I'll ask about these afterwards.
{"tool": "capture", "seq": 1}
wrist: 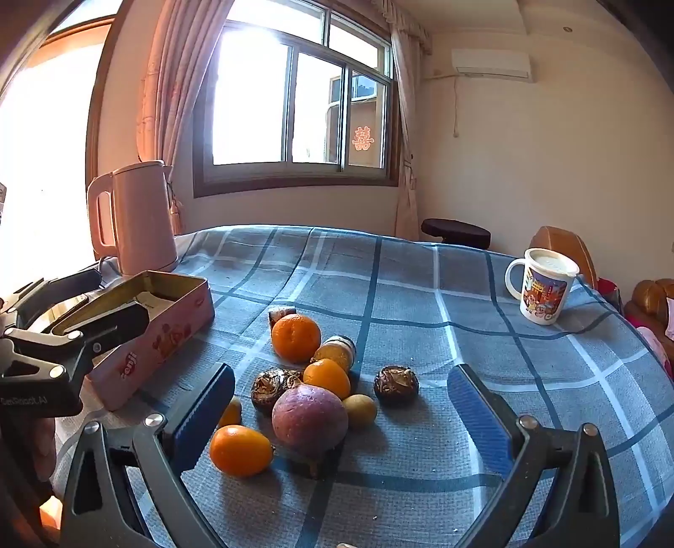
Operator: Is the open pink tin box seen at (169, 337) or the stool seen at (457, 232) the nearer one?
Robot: The nearer one is the open pink tin box.
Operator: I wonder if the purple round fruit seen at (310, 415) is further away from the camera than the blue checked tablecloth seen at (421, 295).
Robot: nope
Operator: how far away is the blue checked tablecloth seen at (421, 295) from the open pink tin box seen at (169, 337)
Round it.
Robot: Best guess: 35 cm.
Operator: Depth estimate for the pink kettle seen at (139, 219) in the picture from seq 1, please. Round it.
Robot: Its depth is about 37 cm.
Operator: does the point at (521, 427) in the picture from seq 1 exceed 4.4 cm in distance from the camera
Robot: yep
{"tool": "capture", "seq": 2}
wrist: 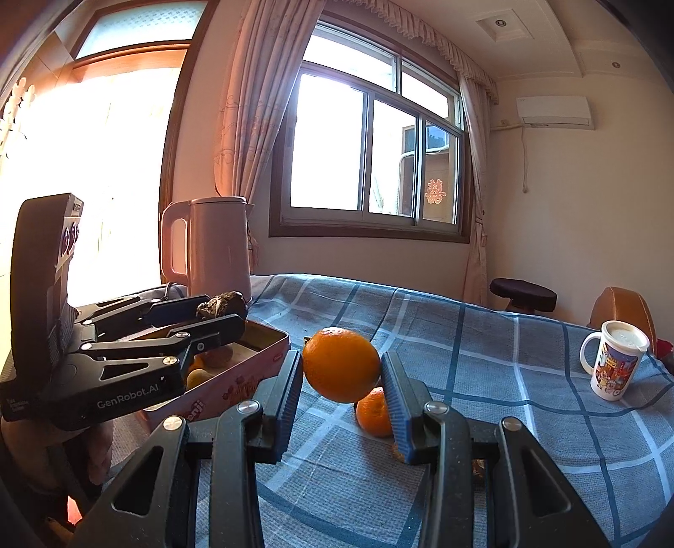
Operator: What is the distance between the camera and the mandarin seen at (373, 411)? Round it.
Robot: That's 21 cm.
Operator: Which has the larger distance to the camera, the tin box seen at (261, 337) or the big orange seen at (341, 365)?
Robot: The tin box lies farther out.
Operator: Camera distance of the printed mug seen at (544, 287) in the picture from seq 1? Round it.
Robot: Roughly 29 cm.
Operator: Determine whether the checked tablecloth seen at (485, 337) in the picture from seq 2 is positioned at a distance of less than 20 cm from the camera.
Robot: nope
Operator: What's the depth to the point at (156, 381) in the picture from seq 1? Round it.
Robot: Looks like 19 cm.
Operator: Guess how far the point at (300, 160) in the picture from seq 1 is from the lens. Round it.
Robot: 157 cm or so.
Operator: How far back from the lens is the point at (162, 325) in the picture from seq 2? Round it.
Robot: It's about 16 cm away.
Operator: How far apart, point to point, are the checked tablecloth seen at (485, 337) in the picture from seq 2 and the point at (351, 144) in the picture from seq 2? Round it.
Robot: About 148 cm, straight-line.
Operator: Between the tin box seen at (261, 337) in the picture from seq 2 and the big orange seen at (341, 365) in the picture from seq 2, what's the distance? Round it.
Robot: That's roughly 25 cm.
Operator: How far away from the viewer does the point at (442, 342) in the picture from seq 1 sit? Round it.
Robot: Somewhere near 28 cm.
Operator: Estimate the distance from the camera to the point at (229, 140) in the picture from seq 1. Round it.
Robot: Depth: 115 cm.
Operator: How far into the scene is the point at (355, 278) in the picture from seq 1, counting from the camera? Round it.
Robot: 41 cm.
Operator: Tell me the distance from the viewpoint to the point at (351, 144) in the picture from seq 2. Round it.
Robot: Maybe 145 cm.
